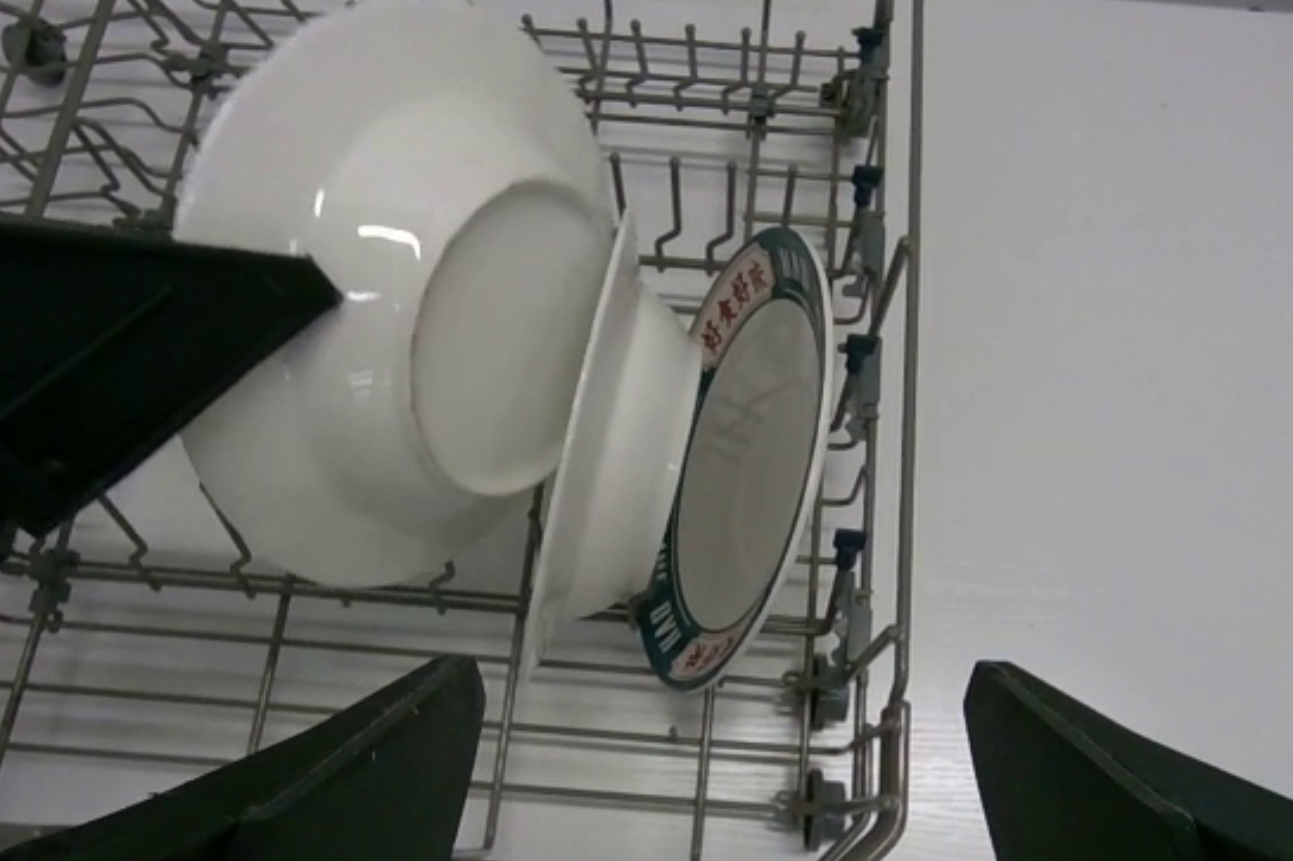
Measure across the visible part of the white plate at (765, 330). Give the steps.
Physical size ≈ 17.1 cm
Edges: (696, 688), (793, 231)
Size in the image = √((793 − 696)² + (688 − 231)²) = 467 px
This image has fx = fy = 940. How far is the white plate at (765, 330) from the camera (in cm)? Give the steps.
Depth = focal length × physical size / size in the image = 940 × 17.1 / 467 = 34.4 cm
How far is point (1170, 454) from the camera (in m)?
0.493
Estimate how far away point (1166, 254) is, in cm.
53.2
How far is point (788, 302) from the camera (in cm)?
34.9
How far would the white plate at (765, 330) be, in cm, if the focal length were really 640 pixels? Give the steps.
Depth = focal length × physical size / size in the image = 640 × 17.1 / 467 = 23.4 cm
